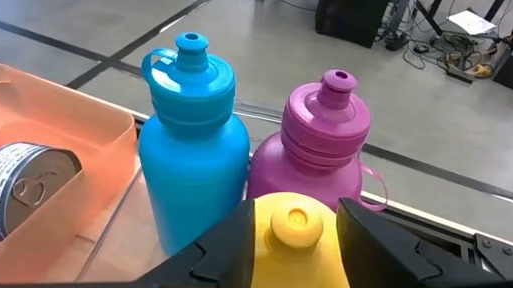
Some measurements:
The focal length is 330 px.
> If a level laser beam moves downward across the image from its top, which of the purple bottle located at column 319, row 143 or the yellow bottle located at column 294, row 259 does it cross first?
the purple bottle
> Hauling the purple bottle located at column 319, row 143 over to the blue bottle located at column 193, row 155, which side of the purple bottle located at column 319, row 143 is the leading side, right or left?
left
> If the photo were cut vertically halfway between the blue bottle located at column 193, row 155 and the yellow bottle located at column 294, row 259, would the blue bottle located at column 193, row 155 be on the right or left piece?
left
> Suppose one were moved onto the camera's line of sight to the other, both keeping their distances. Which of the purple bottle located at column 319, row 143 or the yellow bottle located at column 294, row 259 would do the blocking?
the yellow bottle
